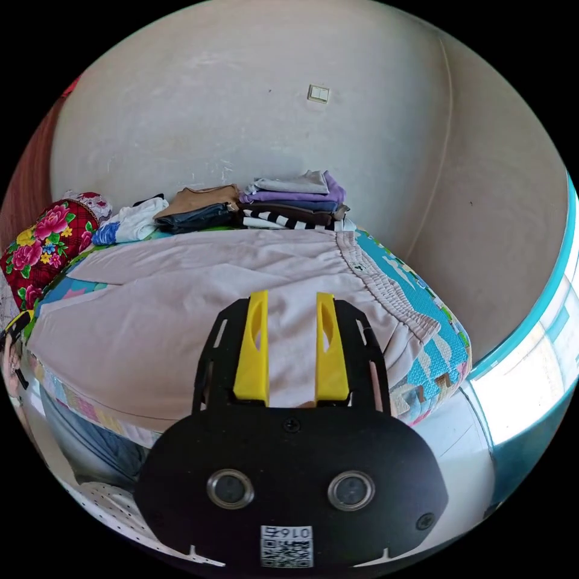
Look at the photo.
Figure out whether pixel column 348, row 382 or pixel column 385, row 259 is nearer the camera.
Pixel column 348, row 382.
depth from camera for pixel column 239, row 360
About 7.0 cm.
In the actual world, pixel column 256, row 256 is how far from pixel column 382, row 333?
About 31.7 cm.
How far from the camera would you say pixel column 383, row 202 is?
About 92.9 cm.
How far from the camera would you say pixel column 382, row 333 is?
About 23.1 cm.
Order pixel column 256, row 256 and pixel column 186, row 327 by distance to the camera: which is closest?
Pixel column 186, row 327.
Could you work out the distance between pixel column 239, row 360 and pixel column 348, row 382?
About 4.8 cm.
